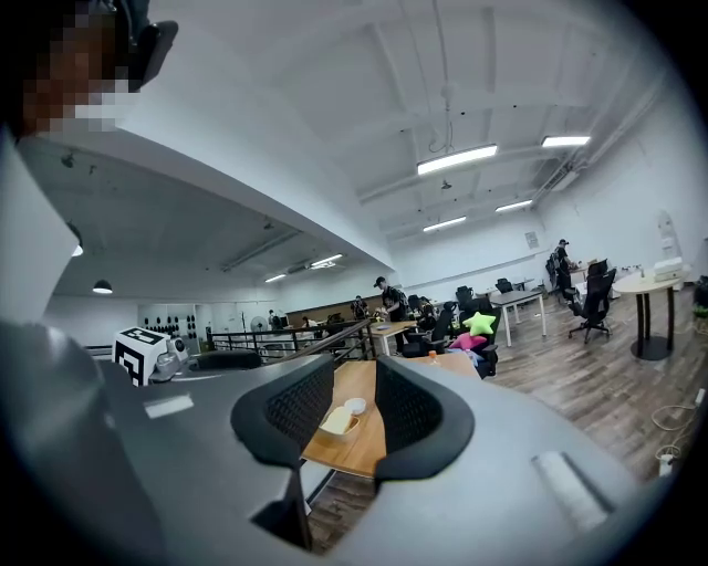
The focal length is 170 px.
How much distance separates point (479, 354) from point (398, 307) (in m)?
1.94

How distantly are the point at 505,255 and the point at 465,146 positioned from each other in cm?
404.9

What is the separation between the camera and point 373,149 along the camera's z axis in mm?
2460

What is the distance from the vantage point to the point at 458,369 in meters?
0.84

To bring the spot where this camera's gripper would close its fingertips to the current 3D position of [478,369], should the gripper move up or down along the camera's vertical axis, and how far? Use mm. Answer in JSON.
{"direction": "down", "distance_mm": 812}

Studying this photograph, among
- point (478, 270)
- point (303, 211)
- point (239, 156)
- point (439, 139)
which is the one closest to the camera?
point (239, 156)

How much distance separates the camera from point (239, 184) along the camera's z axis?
36.04 inches

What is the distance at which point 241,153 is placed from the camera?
0.92 meters

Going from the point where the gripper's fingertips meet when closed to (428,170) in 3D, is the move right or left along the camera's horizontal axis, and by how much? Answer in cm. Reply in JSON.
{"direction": "right", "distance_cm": 104.2}

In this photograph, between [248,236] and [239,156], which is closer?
[239,156]

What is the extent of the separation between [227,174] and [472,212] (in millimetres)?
6128

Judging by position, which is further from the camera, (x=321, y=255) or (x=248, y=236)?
(x=321, y=255)

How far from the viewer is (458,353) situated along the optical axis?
1.07m

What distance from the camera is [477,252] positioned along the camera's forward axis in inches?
193.87

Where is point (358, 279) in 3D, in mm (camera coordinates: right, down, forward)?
(160, 140, 6348)

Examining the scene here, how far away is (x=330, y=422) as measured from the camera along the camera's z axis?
0.55 meters

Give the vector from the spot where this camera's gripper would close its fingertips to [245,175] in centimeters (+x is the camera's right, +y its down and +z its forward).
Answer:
(-76.2, -75.6, 83.6)

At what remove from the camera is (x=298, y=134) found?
1.69 metres

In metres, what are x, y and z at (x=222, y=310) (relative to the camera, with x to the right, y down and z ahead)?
(-4.887, 1.288, 5.186)

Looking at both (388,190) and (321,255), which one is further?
(321,255)

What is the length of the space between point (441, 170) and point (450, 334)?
126.65 inches

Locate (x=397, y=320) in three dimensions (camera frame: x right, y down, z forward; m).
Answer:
(0.888, 0.925, 3.335)

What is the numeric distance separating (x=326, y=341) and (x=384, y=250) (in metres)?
3.77

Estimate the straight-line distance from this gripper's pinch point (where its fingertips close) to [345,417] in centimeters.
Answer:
70.0

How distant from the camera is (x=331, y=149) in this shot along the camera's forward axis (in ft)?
7.62

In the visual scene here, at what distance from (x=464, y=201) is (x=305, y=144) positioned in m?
4.43

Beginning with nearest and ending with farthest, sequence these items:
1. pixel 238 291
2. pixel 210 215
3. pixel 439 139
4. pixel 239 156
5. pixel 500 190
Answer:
pixel 239 156 → pixel 439 139 → pixel 210 215 → pixel 500 190 → pixel 238 291
